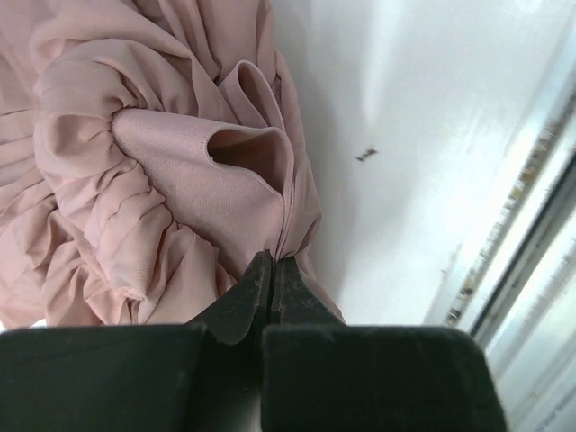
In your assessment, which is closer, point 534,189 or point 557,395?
point 534,189

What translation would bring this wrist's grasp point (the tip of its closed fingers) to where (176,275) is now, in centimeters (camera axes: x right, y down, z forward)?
(-4.5, 0.8, 0.8)

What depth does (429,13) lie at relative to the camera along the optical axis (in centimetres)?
16.9

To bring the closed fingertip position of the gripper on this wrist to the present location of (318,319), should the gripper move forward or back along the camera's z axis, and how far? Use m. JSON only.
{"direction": "back", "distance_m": 0.071}

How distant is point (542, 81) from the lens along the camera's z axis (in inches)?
6.65

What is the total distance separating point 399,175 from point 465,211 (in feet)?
0.145

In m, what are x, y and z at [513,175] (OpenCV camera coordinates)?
(0.121, -0.025, 0.190)

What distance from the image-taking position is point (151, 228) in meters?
0.158

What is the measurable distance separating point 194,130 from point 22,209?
0.492ft

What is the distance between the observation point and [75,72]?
0.151 metres

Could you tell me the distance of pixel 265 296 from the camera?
0.315ft

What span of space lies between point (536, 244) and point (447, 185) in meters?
0.062

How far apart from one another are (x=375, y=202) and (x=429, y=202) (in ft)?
0.103

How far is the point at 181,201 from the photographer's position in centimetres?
16.3

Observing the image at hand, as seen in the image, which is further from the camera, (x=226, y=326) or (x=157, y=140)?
(x=157, y=140)

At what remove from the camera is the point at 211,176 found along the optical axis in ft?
0.499

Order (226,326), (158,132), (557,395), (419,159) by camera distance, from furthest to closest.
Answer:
(557,395) > (419,159) > (158,132) > (226,326)

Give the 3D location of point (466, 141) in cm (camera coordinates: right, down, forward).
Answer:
(9.5, -4.3, 18.9)

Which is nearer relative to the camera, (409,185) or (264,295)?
(264,295)

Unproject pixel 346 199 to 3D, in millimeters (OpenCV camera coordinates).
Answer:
(35, -14, 222)

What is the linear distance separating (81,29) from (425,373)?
0.201 metres

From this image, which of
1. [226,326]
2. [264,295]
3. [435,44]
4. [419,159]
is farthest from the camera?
[419,159]

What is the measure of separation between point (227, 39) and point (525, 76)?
148 millimetres

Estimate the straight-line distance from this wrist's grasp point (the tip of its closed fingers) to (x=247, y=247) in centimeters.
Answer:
2.0

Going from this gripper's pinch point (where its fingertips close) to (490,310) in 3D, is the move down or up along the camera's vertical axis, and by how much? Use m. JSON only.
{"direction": "down", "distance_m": 0.042}

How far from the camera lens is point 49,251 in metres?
0.211

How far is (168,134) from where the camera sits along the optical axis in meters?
0.147
